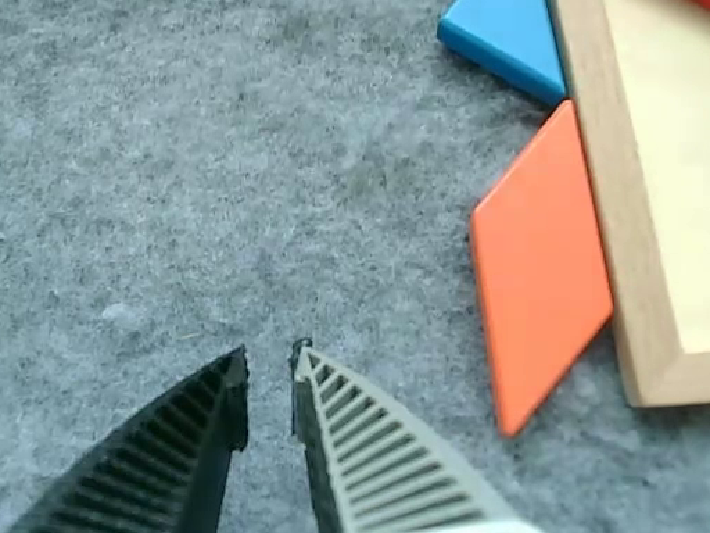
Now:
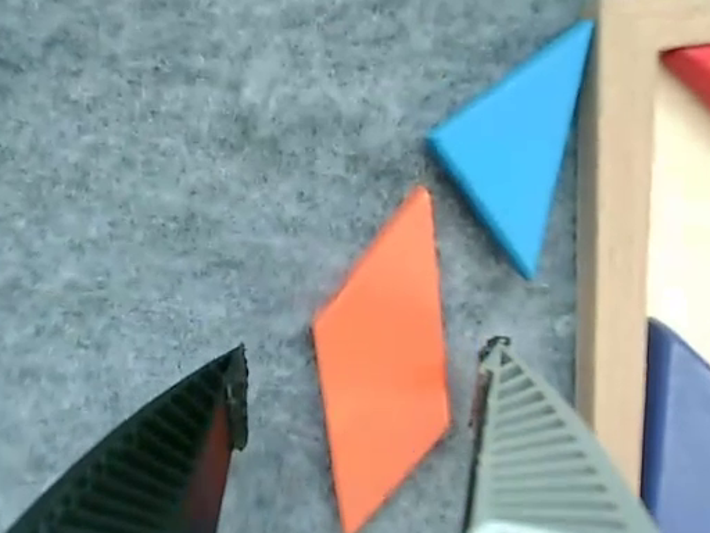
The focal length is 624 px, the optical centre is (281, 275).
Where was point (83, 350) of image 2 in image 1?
[151, 206]
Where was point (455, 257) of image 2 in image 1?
[457, 104]
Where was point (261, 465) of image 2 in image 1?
[297, 300]
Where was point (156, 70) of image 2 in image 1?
[221, 1]
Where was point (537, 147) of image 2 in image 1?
out of view
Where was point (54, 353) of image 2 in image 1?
[128, 209]
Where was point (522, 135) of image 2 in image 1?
out of view
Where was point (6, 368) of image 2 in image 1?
[88, 225]
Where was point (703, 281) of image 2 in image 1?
[679, 94]
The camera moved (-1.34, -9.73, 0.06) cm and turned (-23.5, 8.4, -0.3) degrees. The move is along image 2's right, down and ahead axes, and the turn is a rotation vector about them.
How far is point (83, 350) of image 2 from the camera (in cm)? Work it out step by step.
Same point in image 1: (151, 206)
Lens distortion: small
With the camera's turn undone = (151, 206) rotated by (23.5, -8.4, 0.3) degrees = (24, -95)
Disparity in y = -95 - 350 = -445 px
Pixels from centre = -95 - 275 = -370 px
Depth = (focal length × move down - pixels from centre × move ahead) / disparity = (624 × (-9.73) - (-370) × 0.06) / (-445) = (-6071.52 - (-22.2)) / (-445) = -6049.32 / (-445) = 13.6 cm
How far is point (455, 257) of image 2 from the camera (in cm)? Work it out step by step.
Same point in image 1: (457, 104)
Lens distortion: small
With the camera's turn undone = (457, 104) rotated by (23.5, -8.4, 0.3) degrees = (391, -213)
Disparity in y = -213 - 257 = -470 px
Pixels from centre = -213 - 275 = -488 px
Depth = (focal length × move down - pixels from centre × move ahead) / disparity = (624 × (-9.73) - (-488) × 0.06) / (-470) = (-6071.52 - (-29.28)) / (-470) = -6042.24 / (-470) = 12.9 cm
